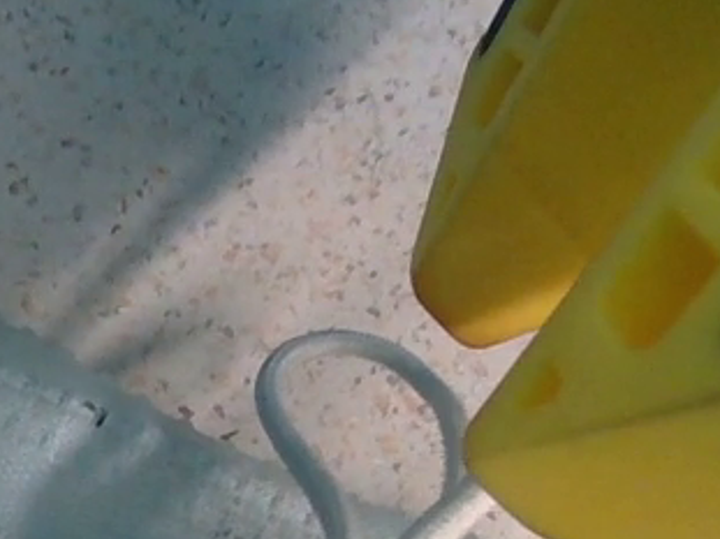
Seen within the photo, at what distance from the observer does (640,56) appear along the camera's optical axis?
0.367 feet

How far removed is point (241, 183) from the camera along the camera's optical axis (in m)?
0.20

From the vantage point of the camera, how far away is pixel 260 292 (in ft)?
0.63

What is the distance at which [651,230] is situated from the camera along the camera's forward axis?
75mm

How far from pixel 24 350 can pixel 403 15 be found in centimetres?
13.6

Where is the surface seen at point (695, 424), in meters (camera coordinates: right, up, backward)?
(0.022, -0.010, -0.062)

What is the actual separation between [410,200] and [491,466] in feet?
0.46

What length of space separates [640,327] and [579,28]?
4.7 centimetres

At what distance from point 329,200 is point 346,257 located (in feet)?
0.05

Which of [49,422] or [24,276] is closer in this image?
[49,422]

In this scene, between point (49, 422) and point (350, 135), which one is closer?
point (49, 422)

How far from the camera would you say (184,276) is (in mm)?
186

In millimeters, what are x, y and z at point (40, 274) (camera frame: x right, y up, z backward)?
(-63, -1, -172)

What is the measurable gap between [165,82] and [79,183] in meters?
0.03

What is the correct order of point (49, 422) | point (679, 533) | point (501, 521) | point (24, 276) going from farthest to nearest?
1. point (501, 521)
2. point (24, 276)
3. point (49, 422)
4. point (679, 533)

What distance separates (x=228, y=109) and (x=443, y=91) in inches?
2.33

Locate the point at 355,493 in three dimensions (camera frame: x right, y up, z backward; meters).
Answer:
(-0.001, -0.048, -0.189)

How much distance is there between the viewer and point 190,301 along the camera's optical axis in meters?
0.18

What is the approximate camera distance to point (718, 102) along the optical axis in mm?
73

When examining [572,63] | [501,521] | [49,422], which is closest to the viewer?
[572,63]

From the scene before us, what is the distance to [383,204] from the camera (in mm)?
215

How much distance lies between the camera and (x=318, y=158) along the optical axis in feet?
0.69

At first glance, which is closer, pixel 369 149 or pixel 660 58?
pixel 660 58
